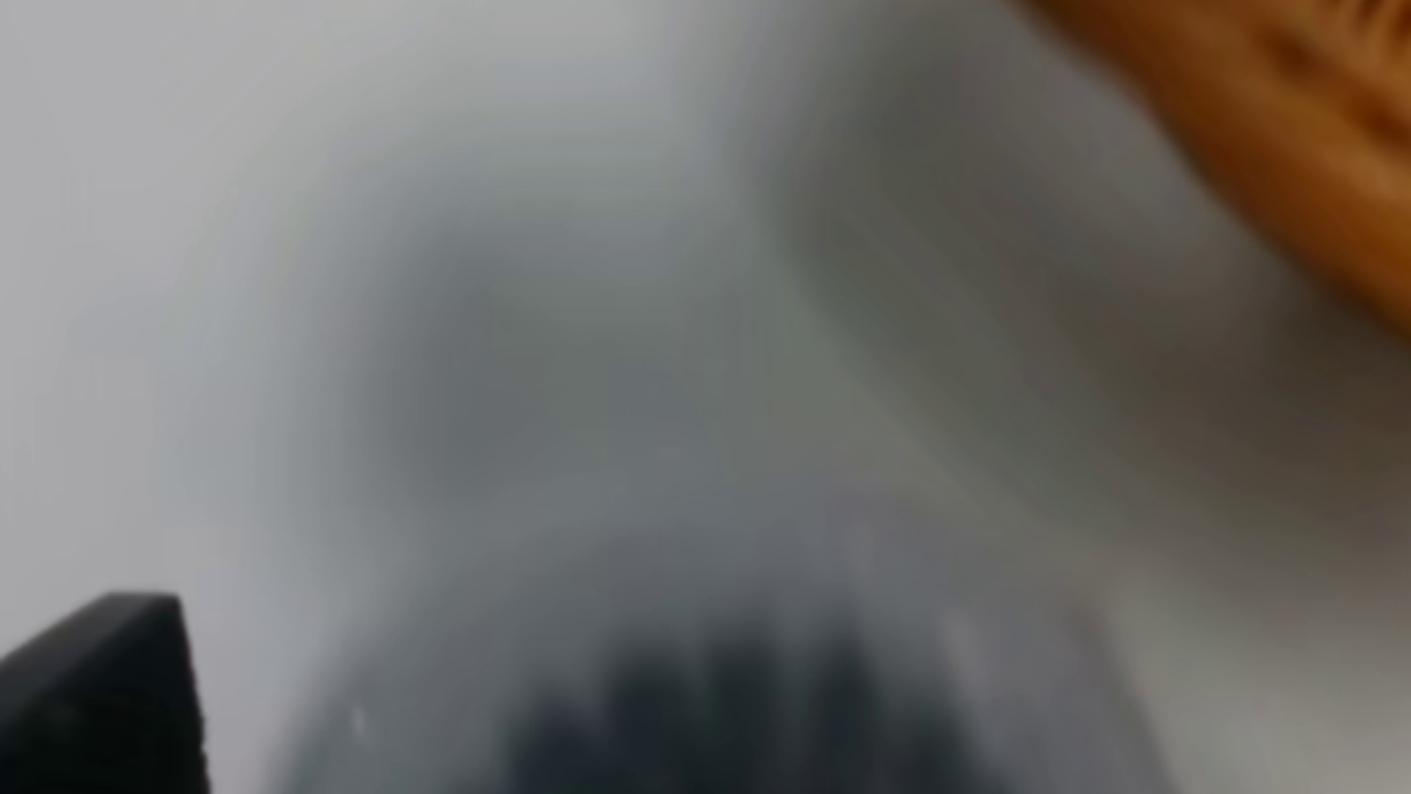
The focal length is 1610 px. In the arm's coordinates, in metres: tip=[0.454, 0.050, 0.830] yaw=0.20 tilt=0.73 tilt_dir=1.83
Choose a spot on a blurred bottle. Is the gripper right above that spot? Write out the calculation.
Blurred bottle: pixel (729, 742)
Where the gripper would land: (865, 784)
Error right in the image ≈ -0.018 m
Error up in the image ≈ 0.006 m
Image right, in the arm's axes = (cos(yaw), sin(yaw)) = (cos(0.20), sin(0.20)) = (0.980, 0.199)
Image up, in the arm's axes = (-sin(yaw), cos(yaw)) = (-0.199, 0.980)
Move = error right × image right + error up × image up = -0.018 × (0.980, 0.199) + 0.006 × (-0.199, 0.980) = (-0.019, 0.002) m
New position = tip + move = (0.454, 0.050) + (-0.019, 0.002) = (0.435, 0.052) m
Distance to move = √((-0.019)² + 0.002²) = 0.019 m
Lined up (within 0.02 m)? 0.019 < 0.02, so yes
